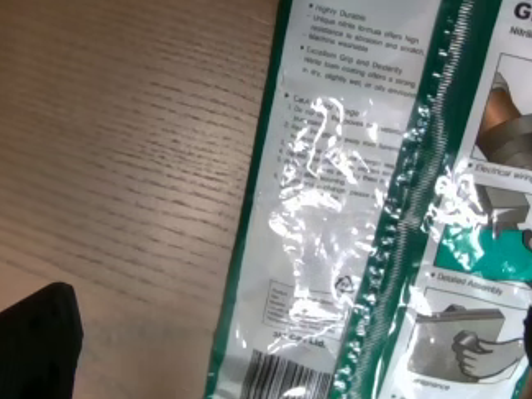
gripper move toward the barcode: Left 0.7 cm, down 13.0 cm and forward 8.5 cm
